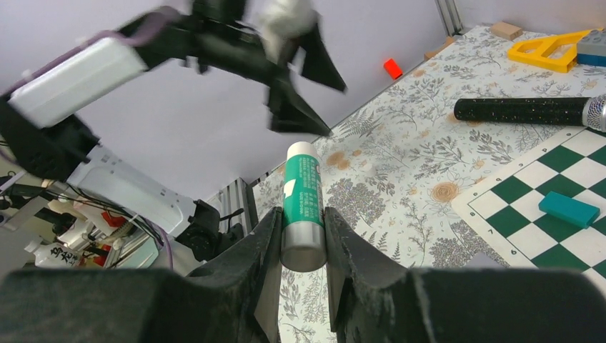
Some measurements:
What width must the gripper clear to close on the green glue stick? 1.8 cm
